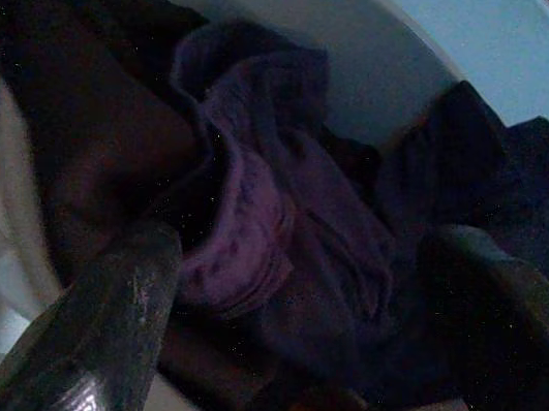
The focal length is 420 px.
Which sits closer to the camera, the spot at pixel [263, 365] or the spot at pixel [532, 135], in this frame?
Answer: The spot at pixel [263, 365] is nearer the lens.
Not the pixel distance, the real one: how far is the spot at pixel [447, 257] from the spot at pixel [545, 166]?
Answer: Straight line: 23.5 cm.
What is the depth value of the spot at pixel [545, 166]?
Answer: 27.6 cm, roughly.
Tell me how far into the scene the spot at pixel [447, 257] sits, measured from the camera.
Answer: The camera is 9.0 cm from the spot at pixel [447, 257].
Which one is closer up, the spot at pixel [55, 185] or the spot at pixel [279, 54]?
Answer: The spot at pixel [55, 185] sits closer.
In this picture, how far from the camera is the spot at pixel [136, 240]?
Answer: It's roughly 8.4 cm from the lens.
